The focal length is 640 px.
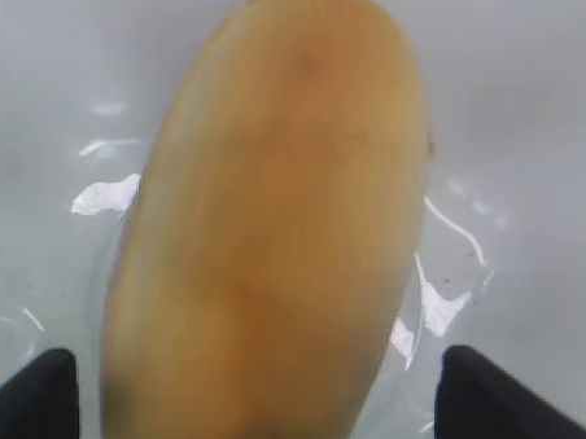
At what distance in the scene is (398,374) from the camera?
0.179 m

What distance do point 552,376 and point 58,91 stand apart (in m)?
0.141

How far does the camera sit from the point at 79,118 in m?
0.154

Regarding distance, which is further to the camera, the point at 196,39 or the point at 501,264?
the point at 501,264

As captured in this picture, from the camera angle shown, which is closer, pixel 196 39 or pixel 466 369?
pixel 466 369

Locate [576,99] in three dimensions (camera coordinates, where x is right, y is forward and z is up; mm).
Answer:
(65, 153, 28)

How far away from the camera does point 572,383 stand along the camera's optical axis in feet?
0.548

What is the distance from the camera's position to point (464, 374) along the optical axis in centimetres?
10.7

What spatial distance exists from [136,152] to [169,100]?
17 millimetres

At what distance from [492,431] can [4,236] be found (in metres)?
0.120

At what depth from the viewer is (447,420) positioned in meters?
0.115

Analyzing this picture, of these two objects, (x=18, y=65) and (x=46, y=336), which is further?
(x=46, y=336)

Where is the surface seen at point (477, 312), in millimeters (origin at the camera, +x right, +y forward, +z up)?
(50, 179, -26)

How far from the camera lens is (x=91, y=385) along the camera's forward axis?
17.0 cm

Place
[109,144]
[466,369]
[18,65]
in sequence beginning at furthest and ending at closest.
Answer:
[109,144] > [18,65] > [466,369]

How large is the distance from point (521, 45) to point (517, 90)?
0.010 m

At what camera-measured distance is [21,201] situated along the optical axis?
0.511 ft

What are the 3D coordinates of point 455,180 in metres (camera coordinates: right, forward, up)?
(0.043, 0.173, 0.010)

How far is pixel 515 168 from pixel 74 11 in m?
0.109

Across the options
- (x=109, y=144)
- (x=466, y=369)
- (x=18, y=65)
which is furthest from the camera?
(x=109, y=144)

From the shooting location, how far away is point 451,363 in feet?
0.372

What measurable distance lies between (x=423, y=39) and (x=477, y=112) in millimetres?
22

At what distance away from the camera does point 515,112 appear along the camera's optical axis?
15.4 centimetres
